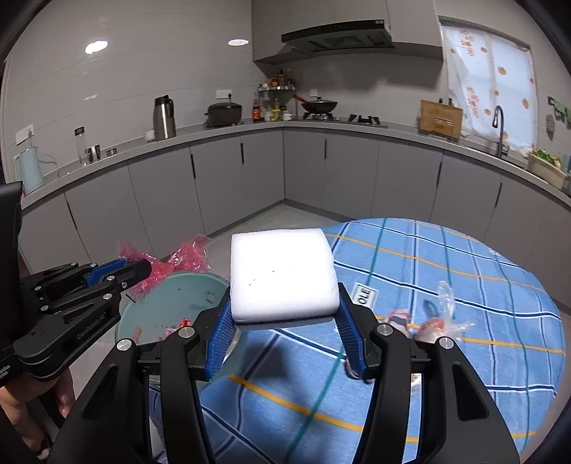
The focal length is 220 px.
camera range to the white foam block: 11cm
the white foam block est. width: 5cm
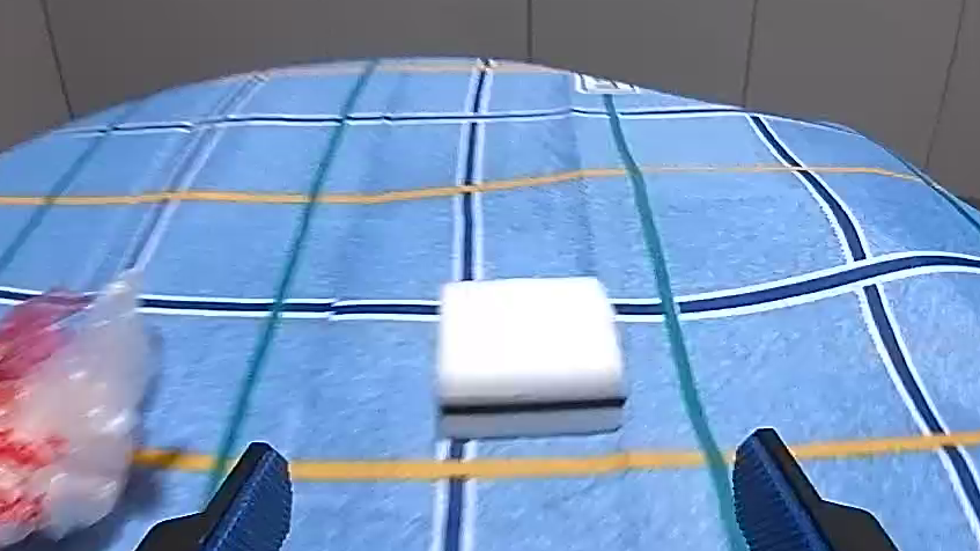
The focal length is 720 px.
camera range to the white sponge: 21cm
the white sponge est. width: 6cm
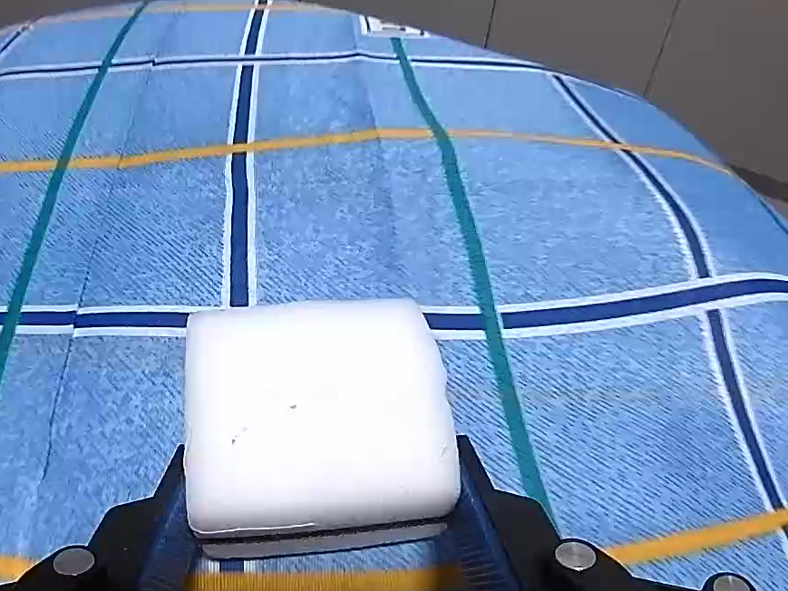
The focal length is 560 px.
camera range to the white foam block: 11cm
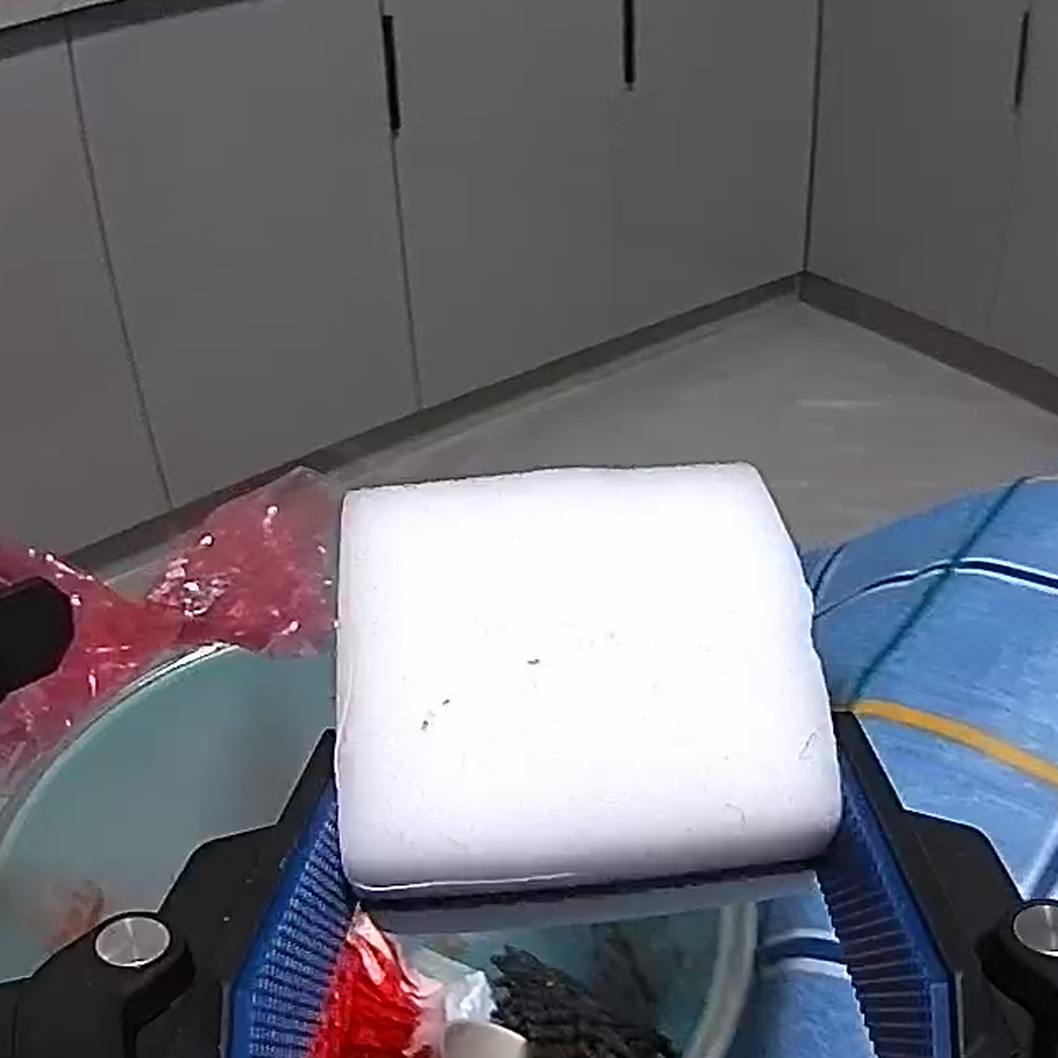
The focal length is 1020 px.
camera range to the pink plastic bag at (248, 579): 23cm
